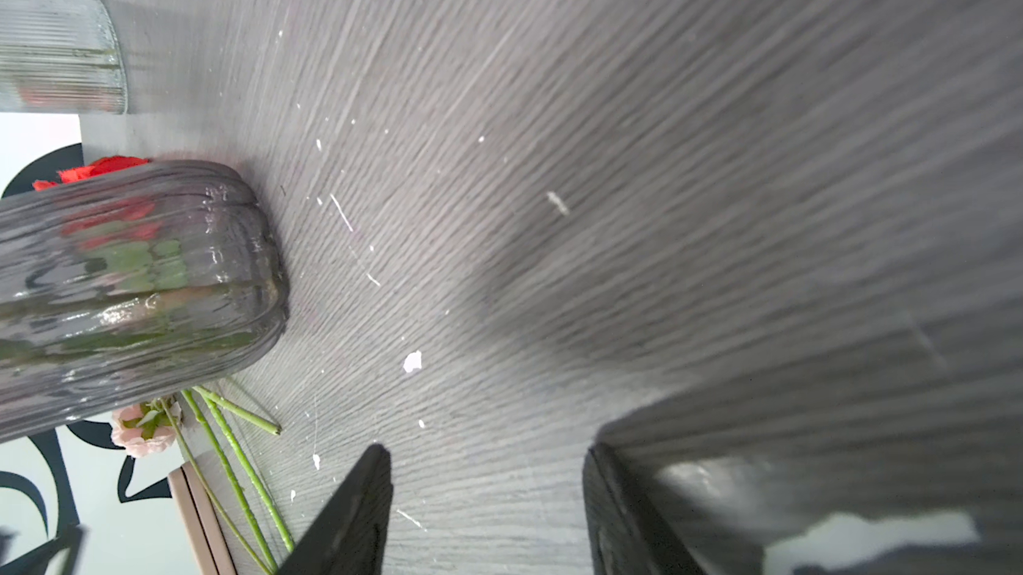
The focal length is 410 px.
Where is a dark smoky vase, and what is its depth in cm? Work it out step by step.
Position in the image: (109, 291)
Endpoints: (66, 185), (117, 408)
Size in pixels = √((117 − 66)² + (408 − 185)²) = 229 px
True size ≈ 8.6 cm
Distance = focal length × true size / size in pixels = 410 × 8.6 / 229 = 15.4 cm
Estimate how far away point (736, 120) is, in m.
0.062
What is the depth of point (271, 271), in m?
0.190
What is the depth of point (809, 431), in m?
0.064
